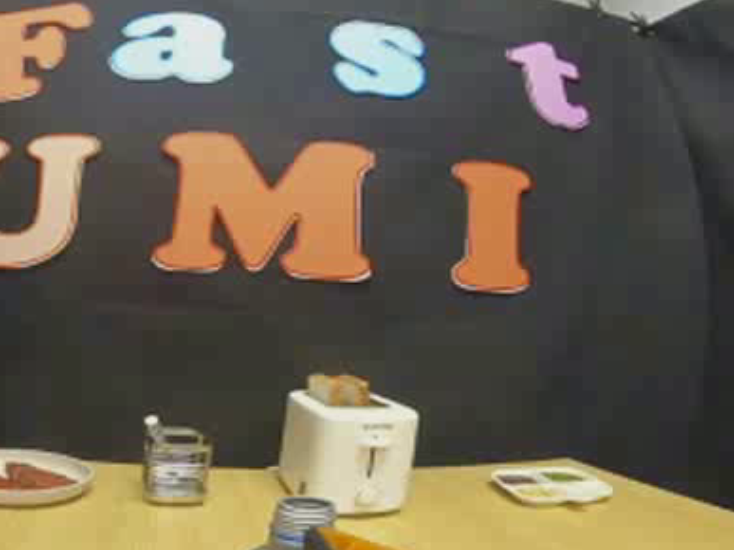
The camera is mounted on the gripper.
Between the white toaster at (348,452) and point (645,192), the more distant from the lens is point (645,192).
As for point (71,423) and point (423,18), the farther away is point (423,18).
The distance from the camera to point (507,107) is 104 centimetres.
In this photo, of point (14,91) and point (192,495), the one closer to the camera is point (192,495).
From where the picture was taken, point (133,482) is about 72 centimetres away.
